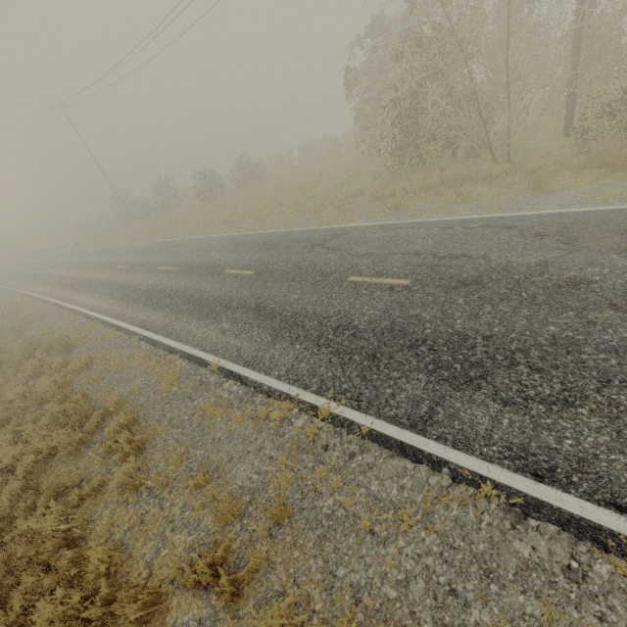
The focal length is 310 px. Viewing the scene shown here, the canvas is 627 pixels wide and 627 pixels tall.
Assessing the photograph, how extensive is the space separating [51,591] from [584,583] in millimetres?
7107

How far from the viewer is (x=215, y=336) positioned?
28.7 ft

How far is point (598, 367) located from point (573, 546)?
235 cm

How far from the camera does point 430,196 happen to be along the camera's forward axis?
12.0 m

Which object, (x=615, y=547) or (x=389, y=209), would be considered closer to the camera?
(x=615, y=547)

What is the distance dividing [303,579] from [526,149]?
15.2 m

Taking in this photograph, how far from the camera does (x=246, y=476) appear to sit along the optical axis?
5.16 meters

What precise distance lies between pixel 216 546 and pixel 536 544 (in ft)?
13.1

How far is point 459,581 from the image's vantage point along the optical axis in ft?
10.8

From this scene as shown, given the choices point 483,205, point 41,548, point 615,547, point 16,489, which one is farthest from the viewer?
point 483,205

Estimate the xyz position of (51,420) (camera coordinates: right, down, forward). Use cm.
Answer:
(-723, 296, 865)

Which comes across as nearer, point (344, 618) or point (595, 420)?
point (344, 618)

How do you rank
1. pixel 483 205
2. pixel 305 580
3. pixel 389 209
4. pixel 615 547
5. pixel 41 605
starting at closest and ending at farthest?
pixel 615 547 < pixel 305 580 < pixel 41 605 < pixel 483 205 < pixel 389 209

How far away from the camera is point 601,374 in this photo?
4242mm

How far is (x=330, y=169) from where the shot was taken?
69.8 ft

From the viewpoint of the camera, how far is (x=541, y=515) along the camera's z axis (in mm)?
3451

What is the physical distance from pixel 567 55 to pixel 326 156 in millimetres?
16481

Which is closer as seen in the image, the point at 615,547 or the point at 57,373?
the point at 615,547

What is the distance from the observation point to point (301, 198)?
17625 mm

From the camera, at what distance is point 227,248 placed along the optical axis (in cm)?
1480

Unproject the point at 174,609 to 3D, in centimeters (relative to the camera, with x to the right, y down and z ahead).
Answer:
(-178, 380, 402)

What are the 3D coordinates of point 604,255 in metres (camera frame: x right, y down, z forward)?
(5.55, -1.11, 5.96)
